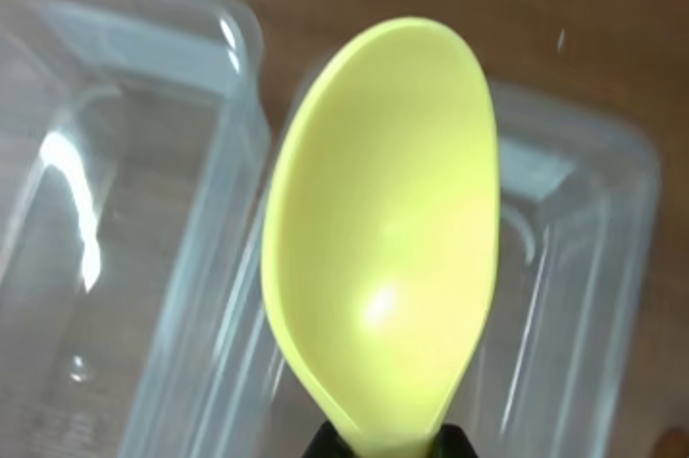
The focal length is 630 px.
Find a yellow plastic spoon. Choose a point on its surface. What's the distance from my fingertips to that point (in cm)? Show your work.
Where the fingertips would meet: pixel (387, 452), depth ≈ 9.5 cm
Yellow plastic spoon: pixel (383, 204), depth ≈ 8.8 cm
Forward = object depth − fingertip depth = 8.8 − 9.5 = -0.7 cm
Right of the fingertips ≈ 0.0 cm
Down from the fingertips ≈ -3.7 cm
Total distance = √(forward² + right² + down²) = √((-0.7)² + 0.0² + (-3.7)²) = 3.8 cm
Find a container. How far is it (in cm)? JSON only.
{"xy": [51, 416], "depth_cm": 29.5}
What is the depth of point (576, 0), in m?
0.339
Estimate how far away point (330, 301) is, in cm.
8.8
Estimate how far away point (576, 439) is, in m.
0.300
